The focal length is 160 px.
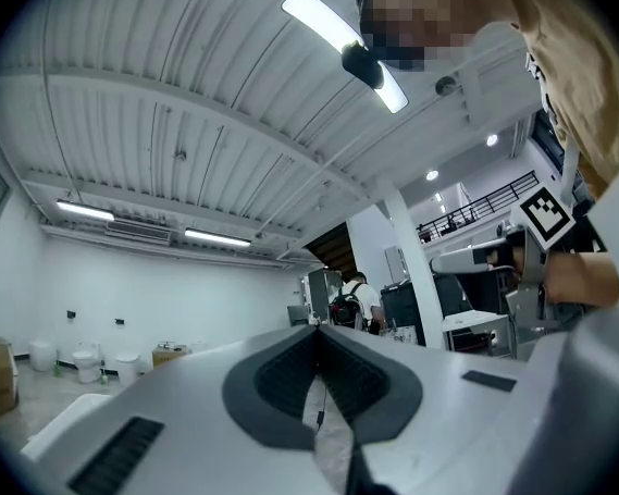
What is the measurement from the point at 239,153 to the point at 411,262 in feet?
7.896

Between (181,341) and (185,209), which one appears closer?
(185,209)

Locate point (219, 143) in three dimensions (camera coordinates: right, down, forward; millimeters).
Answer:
(-981, -1126, 1479)

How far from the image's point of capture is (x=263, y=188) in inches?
89.12

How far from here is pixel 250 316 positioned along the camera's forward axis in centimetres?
371.9

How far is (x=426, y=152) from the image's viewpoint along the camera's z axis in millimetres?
1804

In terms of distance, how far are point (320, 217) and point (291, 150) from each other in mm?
1623

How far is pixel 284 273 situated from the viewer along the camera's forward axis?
15.794ft

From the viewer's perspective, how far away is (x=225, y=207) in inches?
97.80

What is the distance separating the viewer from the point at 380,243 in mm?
3488

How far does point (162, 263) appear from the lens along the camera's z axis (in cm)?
282.8

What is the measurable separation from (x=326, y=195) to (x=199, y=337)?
3.744 m

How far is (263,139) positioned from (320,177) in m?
1.021

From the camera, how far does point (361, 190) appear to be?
7.594 feet

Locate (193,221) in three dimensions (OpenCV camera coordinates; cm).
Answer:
(-211.1, -47.1, 262.3)

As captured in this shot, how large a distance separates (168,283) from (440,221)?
34.594ft

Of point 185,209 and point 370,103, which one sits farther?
point 185,209

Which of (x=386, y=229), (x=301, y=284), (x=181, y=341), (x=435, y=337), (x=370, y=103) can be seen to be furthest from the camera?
(x=301, y=284)

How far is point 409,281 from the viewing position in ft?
6.892

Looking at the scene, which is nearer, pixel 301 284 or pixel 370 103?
pixel 370 103

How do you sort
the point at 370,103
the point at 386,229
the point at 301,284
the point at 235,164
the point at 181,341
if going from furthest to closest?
the point at 301,284 → the point at 386,229 → the point at 181,341 → the point at 235,164 → the point at 370,103

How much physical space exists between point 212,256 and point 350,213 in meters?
2.989

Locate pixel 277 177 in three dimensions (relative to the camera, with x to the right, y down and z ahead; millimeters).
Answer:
(-430, -945, 2112)
